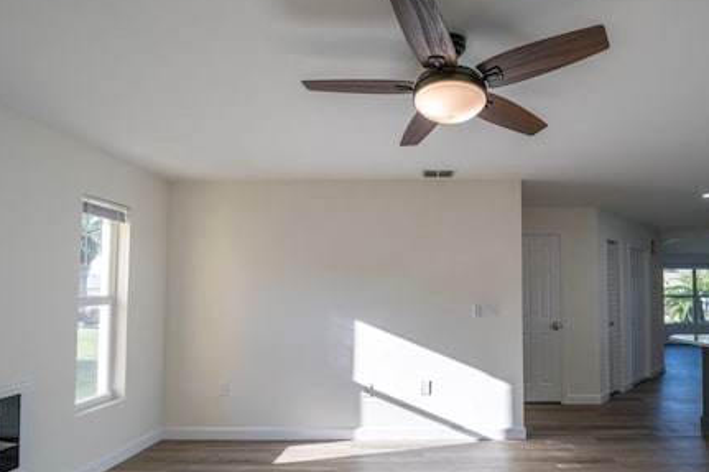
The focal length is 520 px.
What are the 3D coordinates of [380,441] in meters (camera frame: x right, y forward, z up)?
(0.25, 4.54, -1.81)

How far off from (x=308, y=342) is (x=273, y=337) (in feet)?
1.04

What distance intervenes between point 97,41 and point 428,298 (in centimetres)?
323

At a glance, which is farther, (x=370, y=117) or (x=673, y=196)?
(x=673, y=196)

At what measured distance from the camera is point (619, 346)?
6546 mm

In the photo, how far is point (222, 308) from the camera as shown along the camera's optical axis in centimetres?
490

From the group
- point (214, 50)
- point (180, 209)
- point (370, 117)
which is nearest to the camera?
point (214, 50)

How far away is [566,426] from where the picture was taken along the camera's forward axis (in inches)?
191

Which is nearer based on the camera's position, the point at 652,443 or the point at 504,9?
the point at 504,9

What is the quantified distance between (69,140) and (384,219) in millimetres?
2444

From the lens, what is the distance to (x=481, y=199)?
467 cm

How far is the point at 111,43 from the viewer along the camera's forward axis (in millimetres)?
2298

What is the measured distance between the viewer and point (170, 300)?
4.98m

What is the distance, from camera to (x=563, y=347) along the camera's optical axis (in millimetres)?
5910

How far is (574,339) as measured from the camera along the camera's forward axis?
5.89 meters

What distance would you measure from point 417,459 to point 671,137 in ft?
9.79

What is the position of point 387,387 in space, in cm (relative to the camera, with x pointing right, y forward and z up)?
(31, 464, -136)

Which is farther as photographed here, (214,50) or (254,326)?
(254,326)

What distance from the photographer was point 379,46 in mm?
2199

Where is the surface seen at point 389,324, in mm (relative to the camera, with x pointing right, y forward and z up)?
(328, 4690, -806)

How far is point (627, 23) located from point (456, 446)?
354cm

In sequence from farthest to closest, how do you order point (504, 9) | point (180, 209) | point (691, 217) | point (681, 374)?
point (681, 374) → point (691, 217) → point (180, 209) → point (504, 9)

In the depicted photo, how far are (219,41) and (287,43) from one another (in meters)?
0.27
